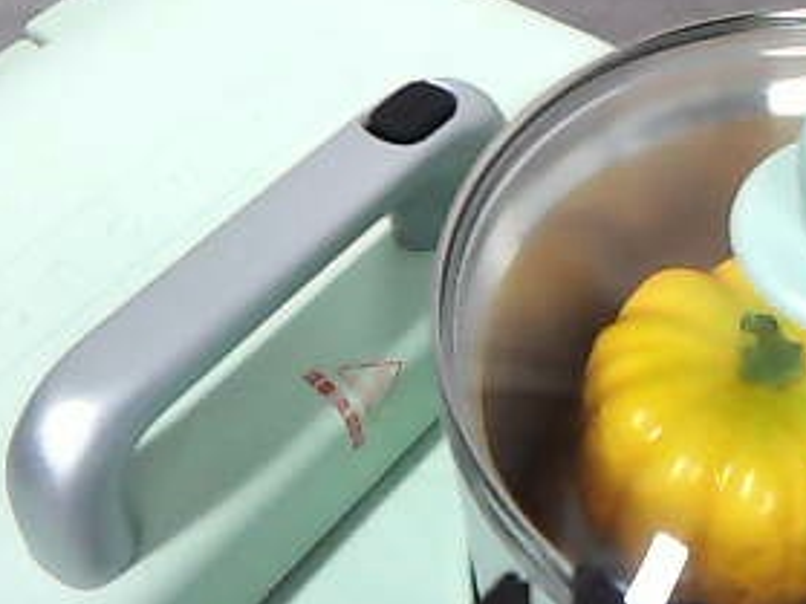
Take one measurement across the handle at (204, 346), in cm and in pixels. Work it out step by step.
Real size ~ 13.5 cm
Edges: (24, 536), (455, 84)
Size in pixels = sqrt((455 - 24)**2 + (536 - 84)**2) = 625 px
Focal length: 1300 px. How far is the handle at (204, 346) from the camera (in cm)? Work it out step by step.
Distance = focal length * real size / size in pixels = 1300 * 13.5 / 625 = 28.1 cm
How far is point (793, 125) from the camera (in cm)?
29.7
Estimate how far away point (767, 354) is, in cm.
27.1
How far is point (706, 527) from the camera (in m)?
0.266
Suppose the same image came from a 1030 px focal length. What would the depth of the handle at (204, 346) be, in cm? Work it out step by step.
Distance = focal length * real size / size in pixels = 1030 * 13.5 / 625 = 22.2 cm
